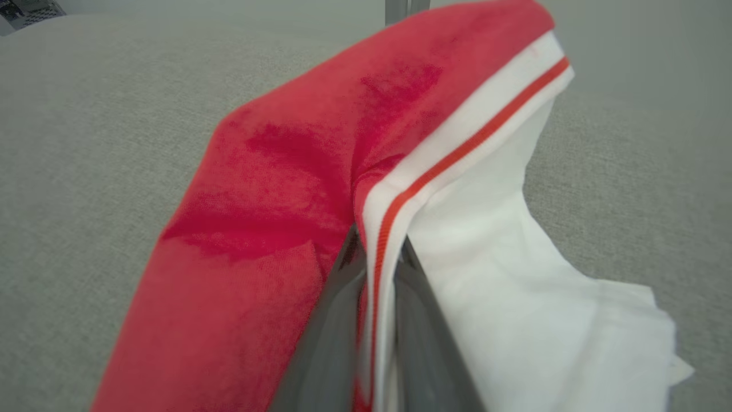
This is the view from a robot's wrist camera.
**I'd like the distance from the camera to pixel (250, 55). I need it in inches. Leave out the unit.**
9.4

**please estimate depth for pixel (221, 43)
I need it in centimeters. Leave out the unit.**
25.3

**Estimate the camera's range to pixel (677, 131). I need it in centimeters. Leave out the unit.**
19.8

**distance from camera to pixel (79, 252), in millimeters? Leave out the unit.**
137

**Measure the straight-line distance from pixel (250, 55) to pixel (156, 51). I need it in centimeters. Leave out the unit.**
8.9

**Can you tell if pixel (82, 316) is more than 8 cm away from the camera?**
Yes.

